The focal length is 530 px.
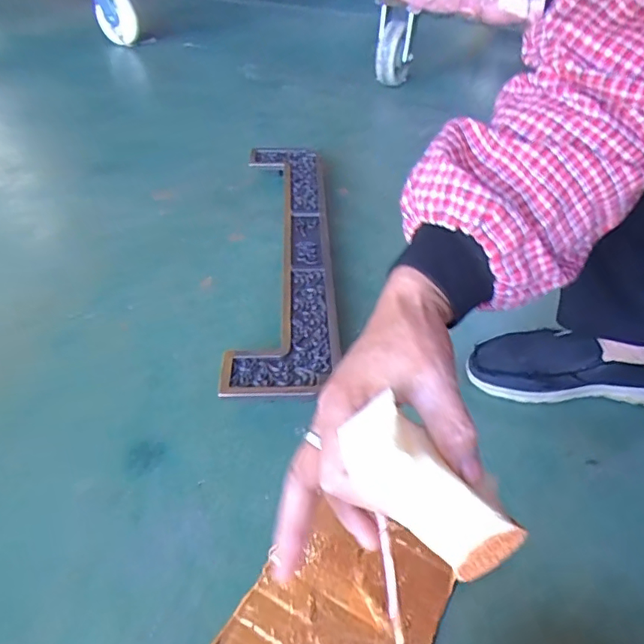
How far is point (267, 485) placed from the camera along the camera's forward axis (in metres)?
0.49

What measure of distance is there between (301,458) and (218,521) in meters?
0.23

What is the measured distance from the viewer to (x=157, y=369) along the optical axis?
1.961 feet

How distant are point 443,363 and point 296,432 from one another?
1.008 ft

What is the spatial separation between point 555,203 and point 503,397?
0.32m

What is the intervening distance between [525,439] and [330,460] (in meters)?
0.36

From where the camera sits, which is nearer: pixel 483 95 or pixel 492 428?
pixel 492 428

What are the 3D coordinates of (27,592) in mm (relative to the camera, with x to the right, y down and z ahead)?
(-233, 214, 410)

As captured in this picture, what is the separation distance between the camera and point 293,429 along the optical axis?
53.9 cm

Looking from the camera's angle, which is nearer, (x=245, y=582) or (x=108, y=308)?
(x=245, y=582)

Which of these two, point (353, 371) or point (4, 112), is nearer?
point (353, 371)

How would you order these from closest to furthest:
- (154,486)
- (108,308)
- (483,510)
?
(483,510), (154,486), (108,308)

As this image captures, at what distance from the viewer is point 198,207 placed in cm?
86.8

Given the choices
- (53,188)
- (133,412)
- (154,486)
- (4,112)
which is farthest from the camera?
(4,112)

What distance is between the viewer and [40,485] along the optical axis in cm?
47.6

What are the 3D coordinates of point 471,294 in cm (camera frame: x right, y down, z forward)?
(8.8, -1.6, 31.0)

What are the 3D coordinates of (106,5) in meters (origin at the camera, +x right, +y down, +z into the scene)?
(-0.611, -0.895, 1.505)

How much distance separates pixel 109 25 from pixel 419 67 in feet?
3.08

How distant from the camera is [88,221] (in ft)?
2.75

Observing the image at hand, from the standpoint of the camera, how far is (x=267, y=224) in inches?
32.10

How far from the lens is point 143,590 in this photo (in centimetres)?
41.8

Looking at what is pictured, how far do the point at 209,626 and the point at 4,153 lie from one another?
0.97 m

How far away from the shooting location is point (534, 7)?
103.3cm
